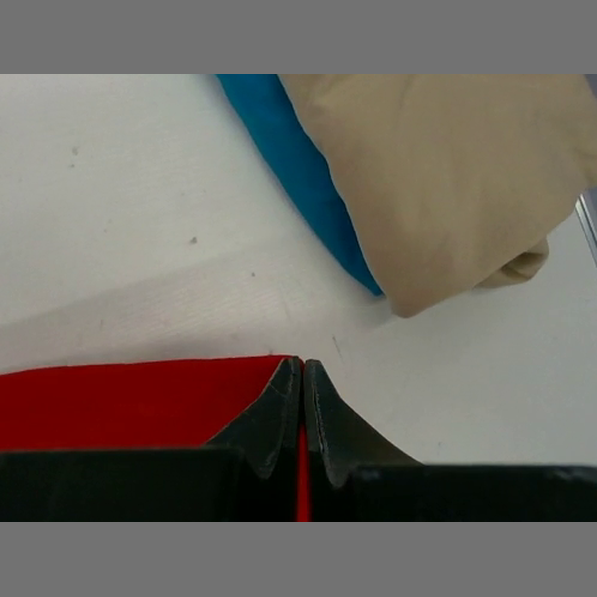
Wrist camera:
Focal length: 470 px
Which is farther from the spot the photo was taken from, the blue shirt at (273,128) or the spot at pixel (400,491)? blue shirt at (273,128)
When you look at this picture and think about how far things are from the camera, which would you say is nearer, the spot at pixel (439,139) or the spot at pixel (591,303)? spot at pixel (439,139)
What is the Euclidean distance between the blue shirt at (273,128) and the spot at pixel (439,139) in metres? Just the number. 0.09
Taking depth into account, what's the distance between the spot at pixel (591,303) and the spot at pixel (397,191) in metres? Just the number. 0.22
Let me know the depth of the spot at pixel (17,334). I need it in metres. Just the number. 0.25
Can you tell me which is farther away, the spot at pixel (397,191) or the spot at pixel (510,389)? spot at pixel (510,389)
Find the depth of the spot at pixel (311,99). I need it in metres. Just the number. 0.24
